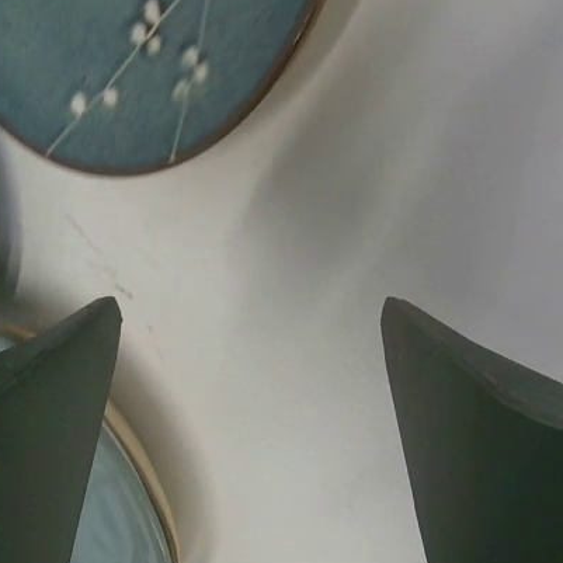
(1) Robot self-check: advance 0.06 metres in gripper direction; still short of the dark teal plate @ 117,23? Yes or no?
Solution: Yes.
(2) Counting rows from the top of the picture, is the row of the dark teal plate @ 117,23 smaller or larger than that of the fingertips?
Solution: Smaller.
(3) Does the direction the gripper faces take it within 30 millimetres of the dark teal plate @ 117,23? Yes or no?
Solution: No.
